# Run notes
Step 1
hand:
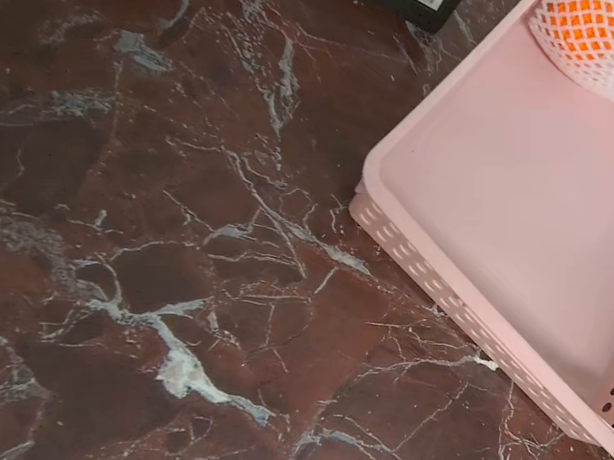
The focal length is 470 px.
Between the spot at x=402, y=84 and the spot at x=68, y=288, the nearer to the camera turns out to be the spot at x=68, y=288.
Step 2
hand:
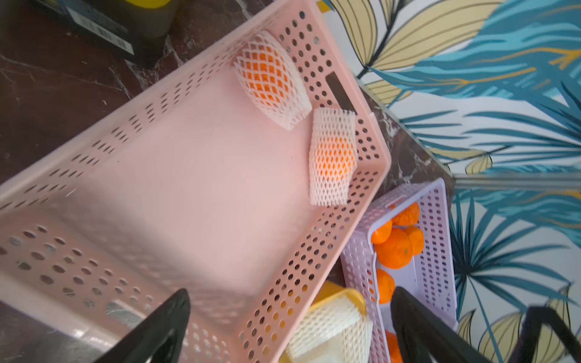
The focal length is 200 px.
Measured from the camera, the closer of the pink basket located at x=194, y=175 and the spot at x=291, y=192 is the pink basket located at x=194, y=175.
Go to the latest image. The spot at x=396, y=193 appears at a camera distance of 42.3 centimeters.
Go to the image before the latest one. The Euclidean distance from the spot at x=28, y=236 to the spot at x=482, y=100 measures 30.6 centimeters.
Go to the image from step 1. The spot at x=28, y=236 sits 29.6 centimeters from the camera.
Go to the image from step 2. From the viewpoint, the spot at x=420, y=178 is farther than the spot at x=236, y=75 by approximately 28.5 centimeters.
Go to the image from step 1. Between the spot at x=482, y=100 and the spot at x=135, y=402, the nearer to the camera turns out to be the spot at x=135, y=402.
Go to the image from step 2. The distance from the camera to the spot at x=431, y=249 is 47.4 centimeters.
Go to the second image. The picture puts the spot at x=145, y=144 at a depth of 21.6 centimeters.
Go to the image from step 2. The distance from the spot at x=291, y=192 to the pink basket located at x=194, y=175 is 13.9 centimeters.
